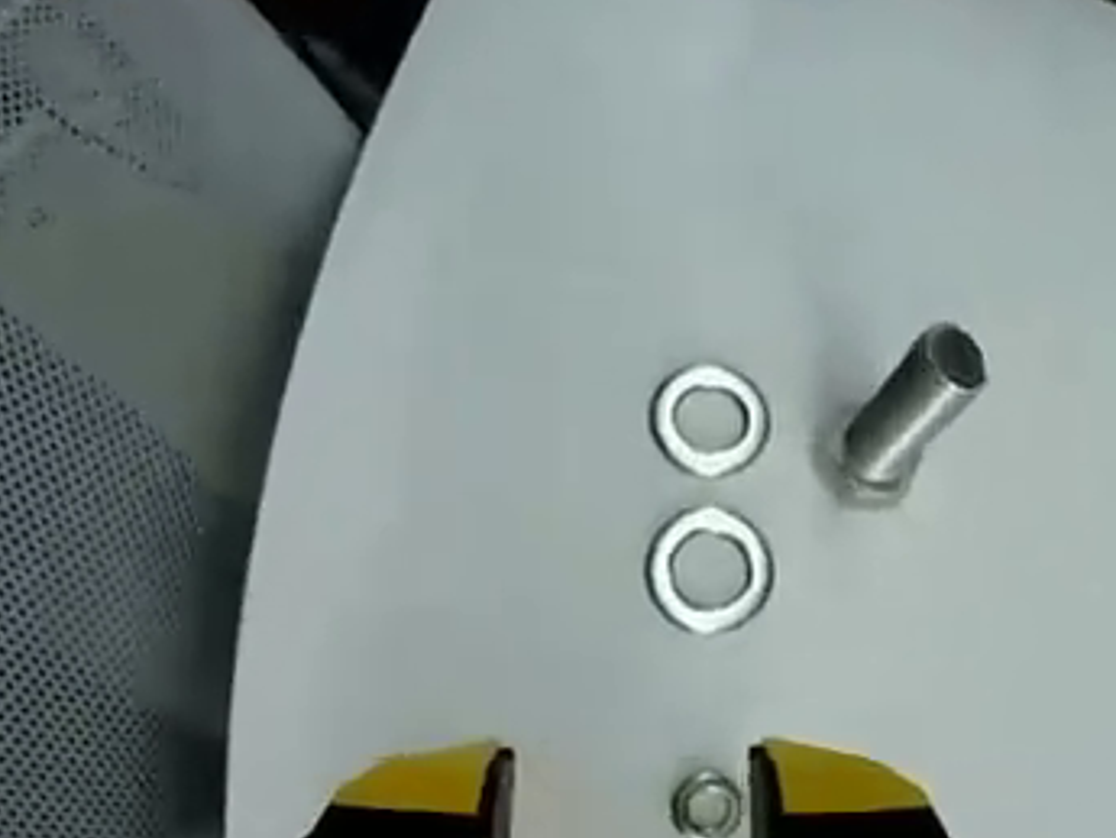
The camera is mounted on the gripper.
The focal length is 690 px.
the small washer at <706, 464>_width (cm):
3.6
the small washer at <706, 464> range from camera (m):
0.200
